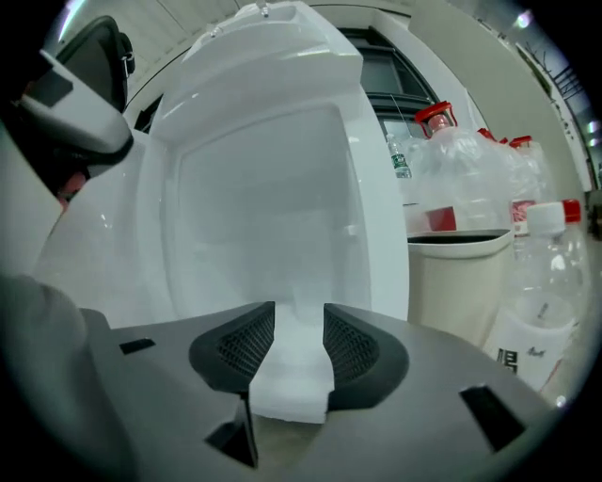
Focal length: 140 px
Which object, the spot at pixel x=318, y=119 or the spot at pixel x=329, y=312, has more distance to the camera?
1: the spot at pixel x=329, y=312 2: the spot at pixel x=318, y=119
2
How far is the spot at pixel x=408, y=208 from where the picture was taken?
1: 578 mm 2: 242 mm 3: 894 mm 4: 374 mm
4
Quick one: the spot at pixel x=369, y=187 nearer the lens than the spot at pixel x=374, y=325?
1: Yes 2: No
2
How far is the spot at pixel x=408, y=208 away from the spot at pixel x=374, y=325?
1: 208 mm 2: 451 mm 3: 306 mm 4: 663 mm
2
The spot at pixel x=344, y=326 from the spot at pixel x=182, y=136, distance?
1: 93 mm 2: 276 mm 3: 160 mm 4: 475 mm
2
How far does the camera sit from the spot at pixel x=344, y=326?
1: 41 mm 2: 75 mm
2
